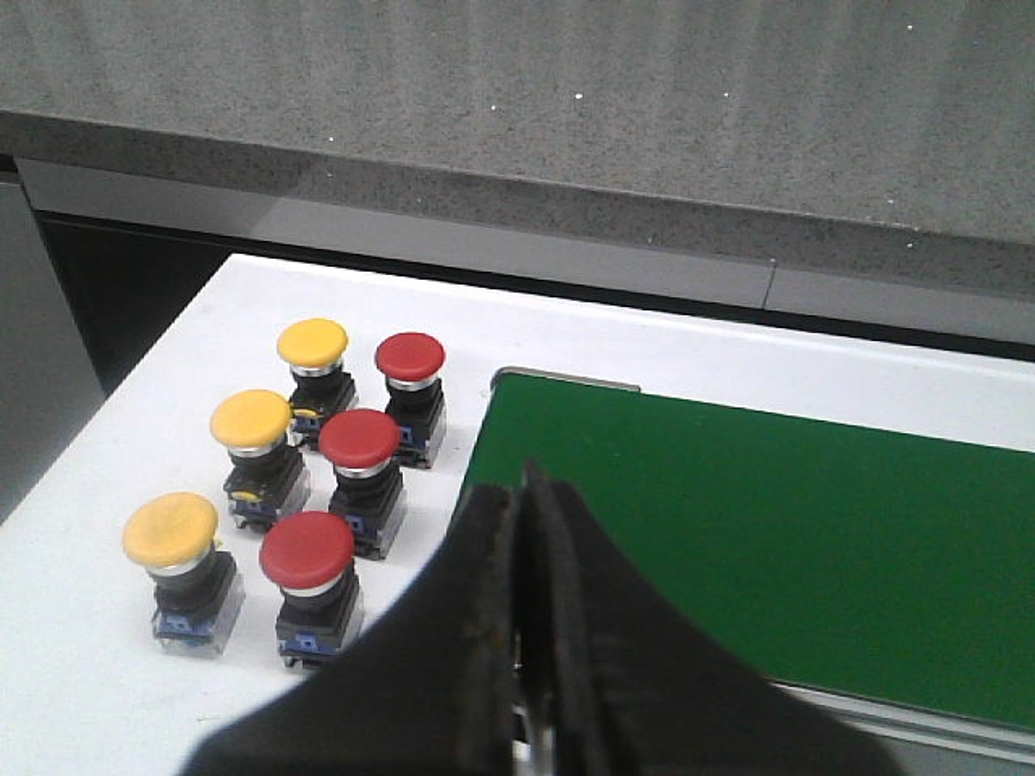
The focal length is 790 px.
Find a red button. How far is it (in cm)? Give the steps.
Location: (311, 545)
Edges: (261, 550), (353, 550)
Span in the image = 353 - 261 = 92 px
Real span ≈ 3.8 cm
Distance from the camera = focal length * real span / span in the image = 790 * 3.8 / 92 = 32.6 cm
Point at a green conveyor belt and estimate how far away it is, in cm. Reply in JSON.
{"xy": [857, 558], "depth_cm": 34.6}
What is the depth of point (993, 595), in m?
0.333
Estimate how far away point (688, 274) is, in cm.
57.6
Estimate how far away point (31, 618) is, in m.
0.386
